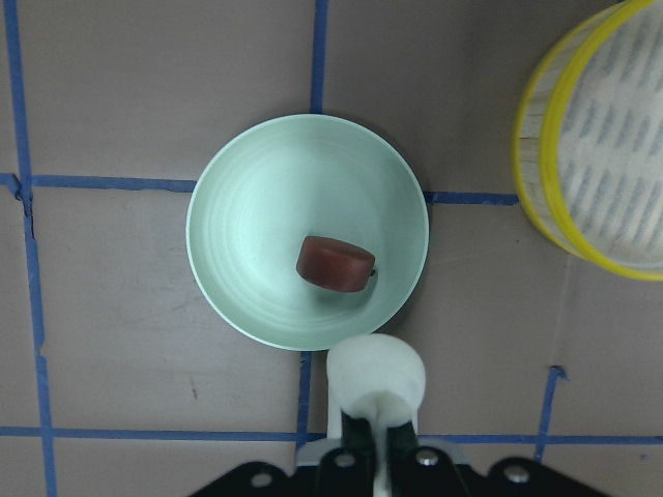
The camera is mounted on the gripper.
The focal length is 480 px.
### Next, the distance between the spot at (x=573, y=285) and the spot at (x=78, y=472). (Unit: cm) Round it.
49

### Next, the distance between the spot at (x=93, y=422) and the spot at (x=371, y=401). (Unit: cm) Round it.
39

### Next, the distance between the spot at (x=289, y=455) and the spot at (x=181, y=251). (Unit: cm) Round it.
22

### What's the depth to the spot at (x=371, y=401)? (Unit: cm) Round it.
15

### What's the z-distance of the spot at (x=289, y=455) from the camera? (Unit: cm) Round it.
46

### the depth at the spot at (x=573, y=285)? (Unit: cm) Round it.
44

